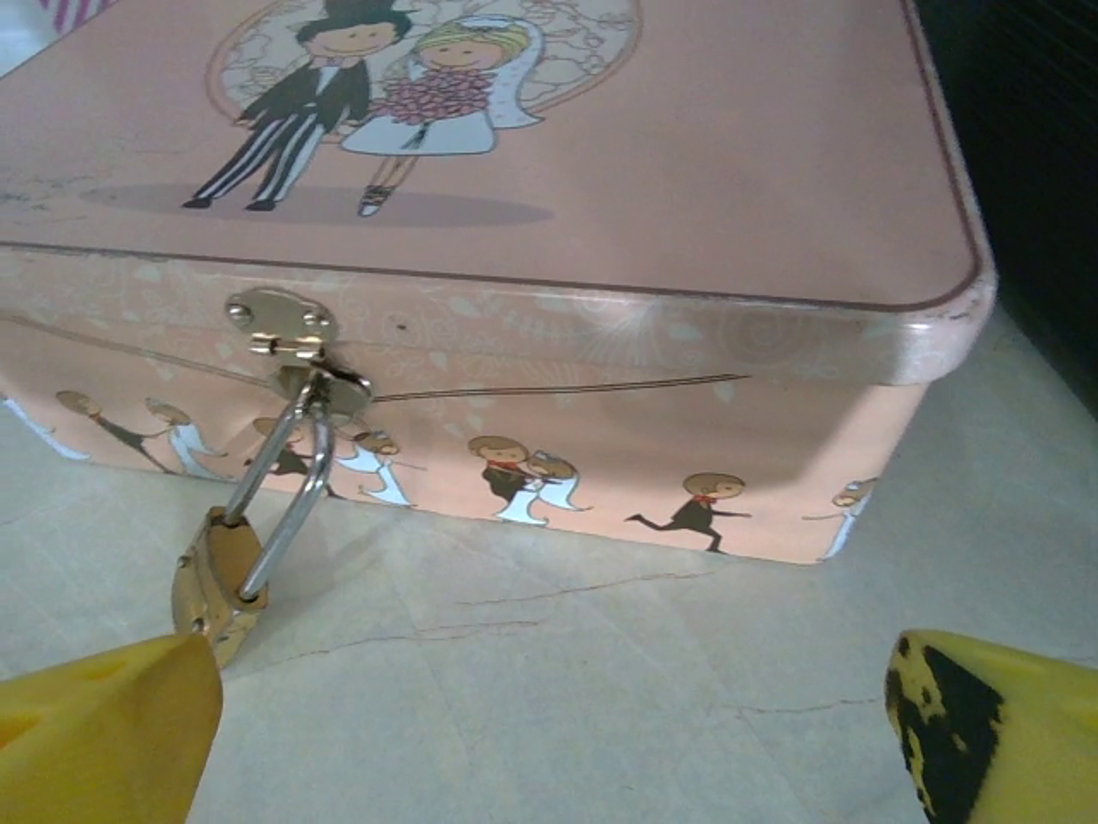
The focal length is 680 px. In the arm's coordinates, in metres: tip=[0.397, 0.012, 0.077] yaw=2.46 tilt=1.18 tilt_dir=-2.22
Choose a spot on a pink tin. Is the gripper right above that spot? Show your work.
Pink tin: pixel (687, 206)
Going straight down, the gripper lands at: (572, 782)
Gap right in the image ~ 0.028 m
Gap up in the image ~ 0.074 m
Image right, in the arm's axes = (cos(yaw), sin(yaw)) = (cos(2.46), sin(2.46)) = (-0.777, 0.630)
Image up, in the arm's axes = (-sin(yaw), cos(yaw)) = (-0.630, -0.777)
Move = gap right * image right + gap up * image up = 0.028 * (-0.777, 0.630) + 0.074 * (-0.630, -0.777) = (-0.068, -0.040) m
Goal = tip + move = (0.397, 0.012) + (-0.068, -0.040) = (0.329, -0.028) m
Length of the move = sqrt((-0.068)**2 + (-0.040)**2) = 0.079 m
Lined up (within 0.02 m)? 0.079 >= 0.02, so no
